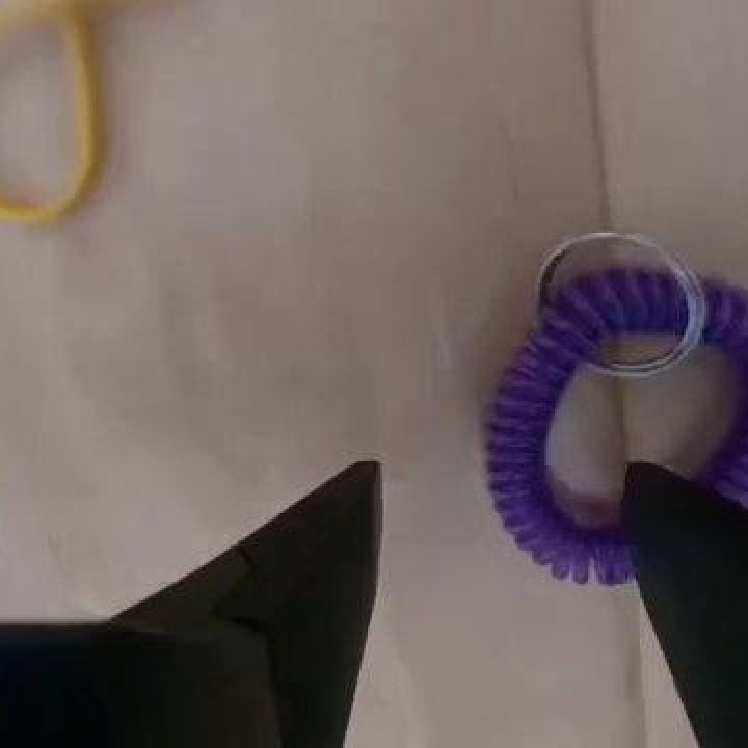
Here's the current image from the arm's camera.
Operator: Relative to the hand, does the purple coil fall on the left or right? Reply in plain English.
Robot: I'm going with right.
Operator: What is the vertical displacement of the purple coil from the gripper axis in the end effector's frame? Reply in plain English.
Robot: A correction of 3.3 cm up.
